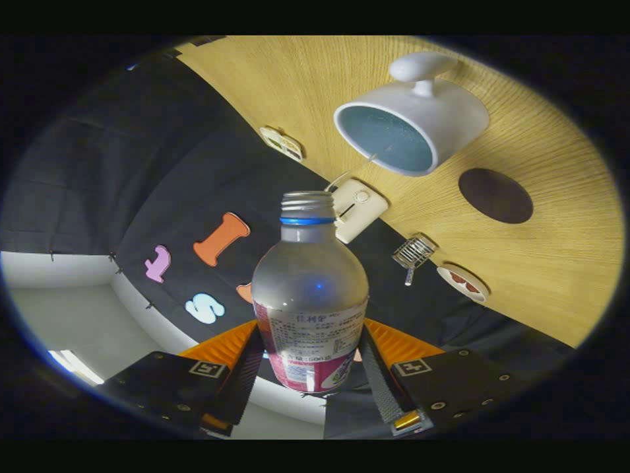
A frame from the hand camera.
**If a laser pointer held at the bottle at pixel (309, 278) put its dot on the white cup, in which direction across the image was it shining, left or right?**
Right.

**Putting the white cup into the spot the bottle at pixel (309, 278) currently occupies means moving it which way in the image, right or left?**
Left.

